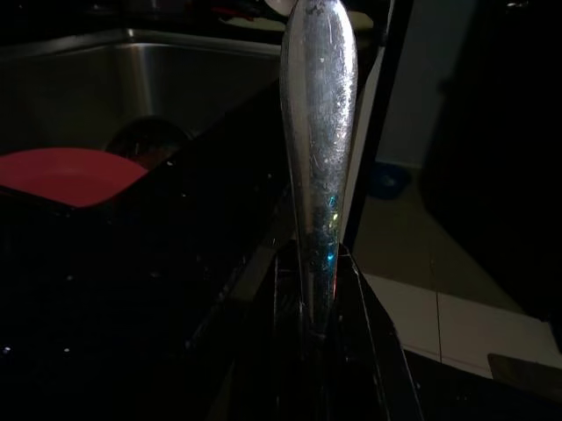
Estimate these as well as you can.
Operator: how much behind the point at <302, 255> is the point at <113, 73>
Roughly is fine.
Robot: approx. 0.53 meters
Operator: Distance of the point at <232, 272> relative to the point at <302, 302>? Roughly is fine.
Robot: approx. 0.05 meters
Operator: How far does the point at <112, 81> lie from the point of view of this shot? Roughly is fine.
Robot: approx. 0.61 meters
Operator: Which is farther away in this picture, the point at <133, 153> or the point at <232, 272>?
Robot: the point at <133, 153>
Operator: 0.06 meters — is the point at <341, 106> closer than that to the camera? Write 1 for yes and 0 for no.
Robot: 0
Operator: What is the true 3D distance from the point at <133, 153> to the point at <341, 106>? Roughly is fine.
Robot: approx. 0.48 meters
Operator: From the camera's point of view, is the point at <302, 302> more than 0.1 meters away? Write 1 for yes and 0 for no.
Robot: 0
